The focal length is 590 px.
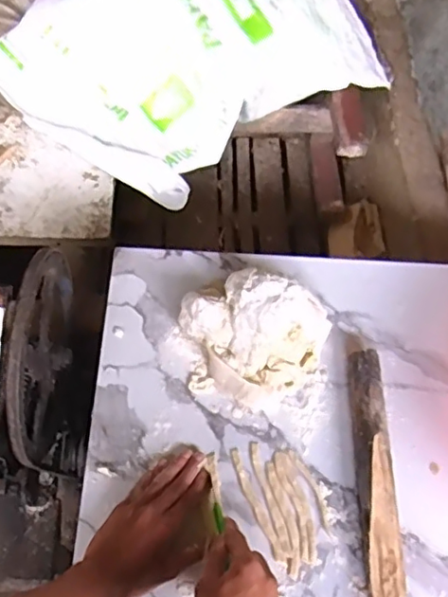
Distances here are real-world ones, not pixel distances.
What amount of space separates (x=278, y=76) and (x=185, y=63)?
17.0 cm

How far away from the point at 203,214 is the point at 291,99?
28.4cm

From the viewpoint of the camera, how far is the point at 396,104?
4.179 feet

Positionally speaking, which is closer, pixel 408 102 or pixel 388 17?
pixel 408 102

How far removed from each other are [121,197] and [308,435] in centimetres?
72.5

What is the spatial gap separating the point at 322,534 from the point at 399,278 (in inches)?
14.00

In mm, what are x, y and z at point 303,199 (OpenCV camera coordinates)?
(172, -213, 1350)

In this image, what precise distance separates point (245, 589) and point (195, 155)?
810 mm

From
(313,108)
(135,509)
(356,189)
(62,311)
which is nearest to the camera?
(135,509)

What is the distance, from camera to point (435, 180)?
46.45 inches

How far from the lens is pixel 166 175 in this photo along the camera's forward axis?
105.6cm

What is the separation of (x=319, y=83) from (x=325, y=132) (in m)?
0.164

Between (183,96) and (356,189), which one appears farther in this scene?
(356,189)

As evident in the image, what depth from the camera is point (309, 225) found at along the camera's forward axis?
1316 mm

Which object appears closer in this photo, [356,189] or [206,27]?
[206,27]

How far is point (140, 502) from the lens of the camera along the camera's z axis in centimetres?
59.0

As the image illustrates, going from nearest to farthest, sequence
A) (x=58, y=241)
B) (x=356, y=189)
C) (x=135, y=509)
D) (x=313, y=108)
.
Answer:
1. (x=135, y=509)
2. (x=58, y=241)
3. (x=313, y=108)
4. (x=356, y=189)

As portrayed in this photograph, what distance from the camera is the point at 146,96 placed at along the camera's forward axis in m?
1.084

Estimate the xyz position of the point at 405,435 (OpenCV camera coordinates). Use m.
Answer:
(0.208, 0.158, 0.684)

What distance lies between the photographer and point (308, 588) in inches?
23.16

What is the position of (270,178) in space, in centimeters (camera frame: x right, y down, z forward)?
(10.1, -26.4, 137.4)

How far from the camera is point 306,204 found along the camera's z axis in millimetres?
1337

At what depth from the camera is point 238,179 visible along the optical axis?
135.4 centimetres
